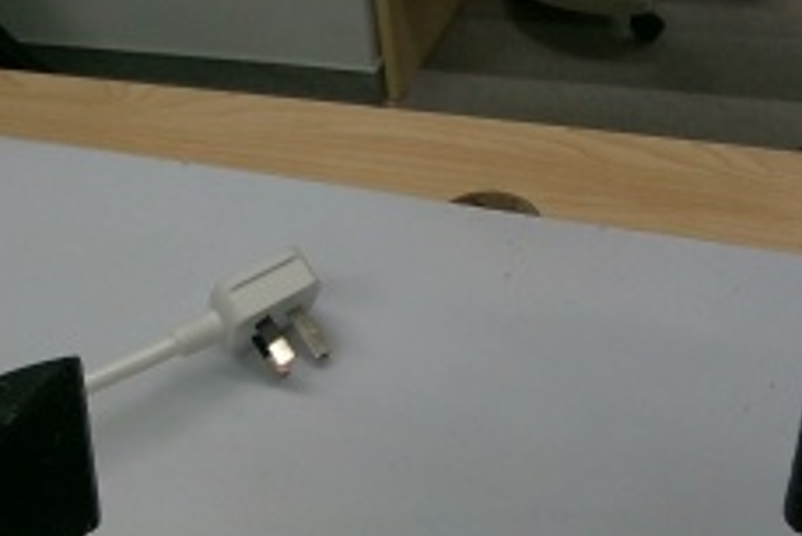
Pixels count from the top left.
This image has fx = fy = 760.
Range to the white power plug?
25.6 centimeters
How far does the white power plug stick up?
3.5 centimeters
